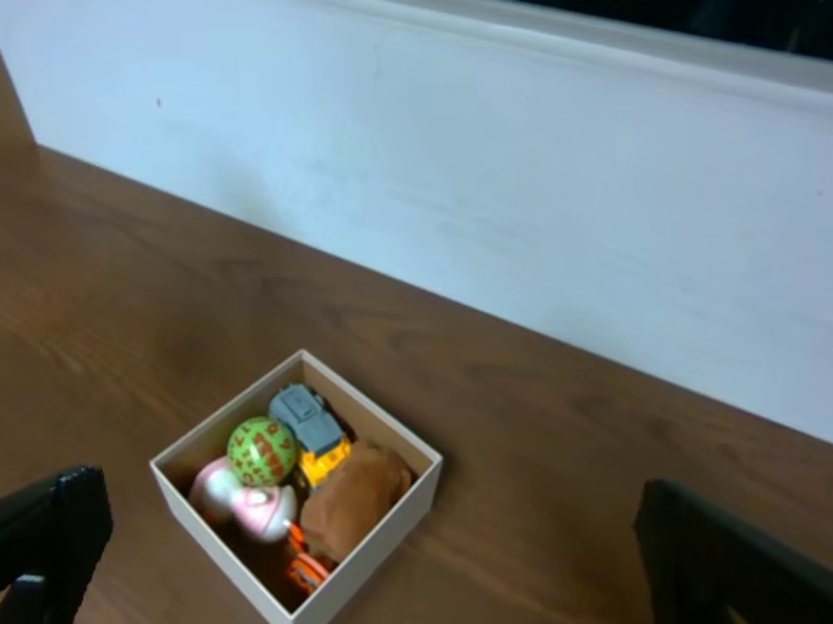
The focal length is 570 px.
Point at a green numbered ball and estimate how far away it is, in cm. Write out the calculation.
Position in the image: (262, 449)
Edges: (237, 476), (286, 427)
Span in pixels = √((286 - 237)² + (476 - 427)²) = 69 px
Real span ≈ 6.4 cm
Depth = focal length · real span / span in pixels = 570 · 6.4 / 69 = 52.9 cm
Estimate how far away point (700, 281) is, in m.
0.608
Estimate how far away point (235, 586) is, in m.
0.520
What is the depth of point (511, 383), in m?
0.699
